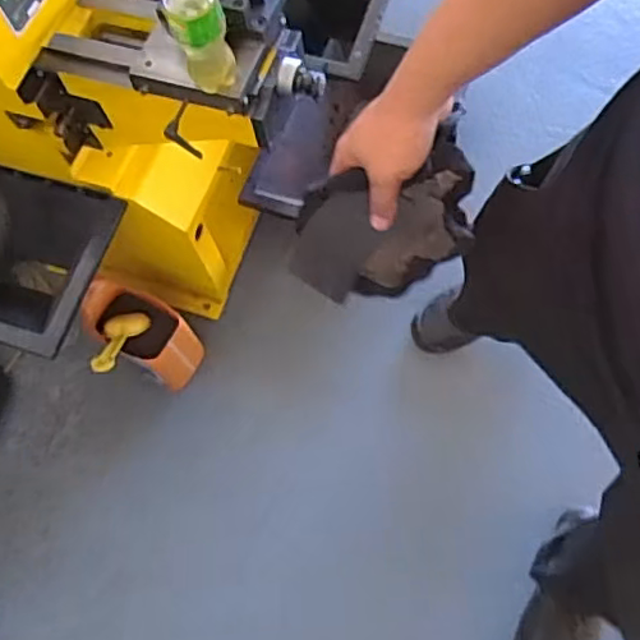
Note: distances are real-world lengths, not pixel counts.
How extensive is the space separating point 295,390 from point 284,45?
2.253 ft

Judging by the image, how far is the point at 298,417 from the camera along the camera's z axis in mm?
1381

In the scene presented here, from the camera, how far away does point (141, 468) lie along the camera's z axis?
1.371m

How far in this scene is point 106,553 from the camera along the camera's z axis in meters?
1.331

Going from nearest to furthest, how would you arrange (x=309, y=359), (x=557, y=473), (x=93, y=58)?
1. (x=93, y=58)
2. (x=557, y=473)
3. (x=309, y=359)

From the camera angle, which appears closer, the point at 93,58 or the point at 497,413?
the point at 93,58

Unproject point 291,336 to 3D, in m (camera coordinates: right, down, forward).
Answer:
(-0.052, 0.023, 1.423)

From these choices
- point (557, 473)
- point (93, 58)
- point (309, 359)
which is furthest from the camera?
point (309, 359)

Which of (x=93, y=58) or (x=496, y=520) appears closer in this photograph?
(x=93, y=58)

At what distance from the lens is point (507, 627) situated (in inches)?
48.98

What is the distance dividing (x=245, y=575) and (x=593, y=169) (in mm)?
1028

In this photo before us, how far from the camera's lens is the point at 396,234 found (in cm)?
64.9

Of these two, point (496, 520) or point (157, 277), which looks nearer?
point (496, 520)

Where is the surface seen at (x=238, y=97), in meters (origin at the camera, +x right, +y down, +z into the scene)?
(-0.099, -0.275, 0.858)

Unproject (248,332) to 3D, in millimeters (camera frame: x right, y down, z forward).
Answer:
(-137, 15, 1437)

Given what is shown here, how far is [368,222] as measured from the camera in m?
0.633

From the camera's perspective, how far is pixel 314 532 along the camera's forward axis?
1330 millimetres

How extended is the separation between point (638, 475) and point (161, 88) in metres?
0.680

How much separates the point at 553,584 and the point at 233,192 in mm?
888

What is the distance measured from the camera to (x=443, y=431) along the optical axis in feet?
4.338

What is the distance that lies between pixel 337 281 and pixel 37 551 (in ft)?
3.115

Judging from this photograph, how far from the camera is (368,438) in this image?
1346mm

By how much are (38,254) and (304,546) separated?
683mm
